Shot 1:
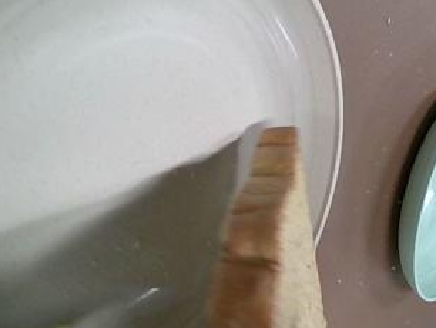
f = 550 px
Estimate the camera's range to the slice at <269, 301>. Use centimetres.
13 centimeters

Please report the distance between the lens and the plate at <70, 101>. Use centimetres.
19 centimeters

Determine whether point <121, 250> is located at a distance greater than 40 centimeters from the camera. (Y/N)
N

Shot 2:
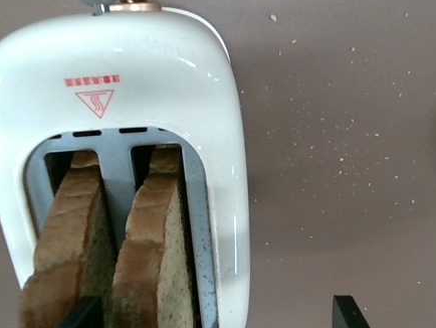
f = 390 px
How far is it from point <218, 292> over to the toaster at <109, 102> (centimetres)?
12 centimeters

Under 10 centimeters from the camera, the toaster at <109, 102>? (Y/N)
N

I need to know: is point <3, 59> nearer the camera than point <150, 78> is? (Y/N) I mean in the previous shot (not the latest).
Y

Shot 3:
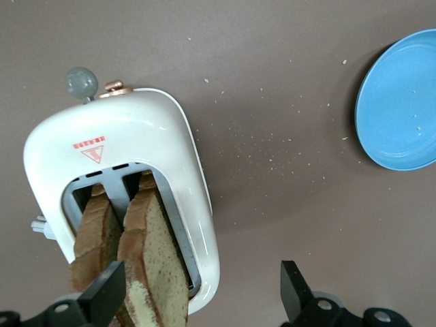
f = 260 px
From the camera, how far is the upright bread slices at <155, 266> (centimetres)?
18 centimeters

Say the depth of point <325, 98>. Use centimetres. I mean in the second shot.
35 centimeters

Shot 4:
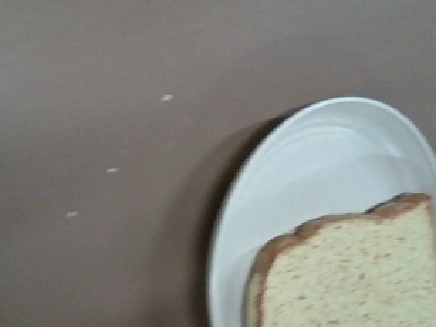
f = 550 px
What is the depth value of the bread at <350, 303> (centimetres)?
33 centimeters

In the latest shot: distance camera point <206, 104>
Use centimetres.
30 centimeters

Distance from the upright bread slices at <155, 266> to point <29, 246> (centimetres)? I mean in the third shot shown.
32 centimeters

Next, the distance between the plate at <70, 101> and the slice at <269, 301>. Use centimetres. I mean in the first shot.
10 centimeters

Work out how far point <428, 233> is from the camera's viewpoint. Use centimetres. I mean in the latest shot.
35 centimeters

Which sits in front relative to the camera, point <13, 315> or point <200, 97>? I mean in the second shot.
Point <200, 97>

